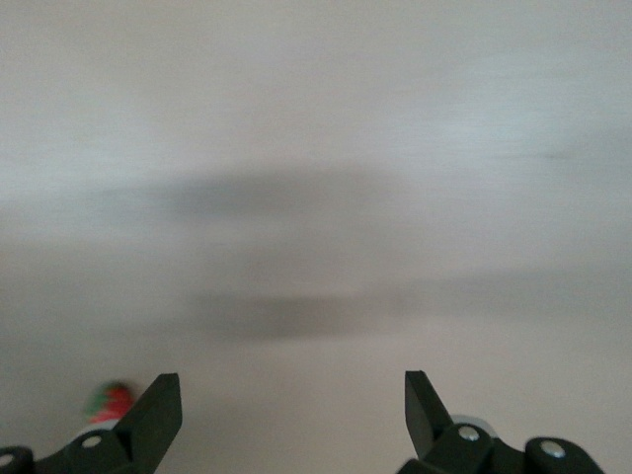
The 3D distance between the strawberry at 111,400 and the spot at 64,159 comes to 180 millimeters.
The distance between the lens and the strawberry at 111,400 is 284 millimeters.
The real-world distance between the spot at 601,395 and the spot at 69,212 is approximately 397 millimeters.
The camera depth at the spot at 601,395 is 259 millimeters.
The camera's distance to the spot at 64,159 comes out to 269 millimeters.
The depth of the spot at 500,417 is 270 millimeters.
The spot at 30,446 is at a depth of 320 millimeters.
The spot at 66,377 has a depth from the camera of 305 millimeters.
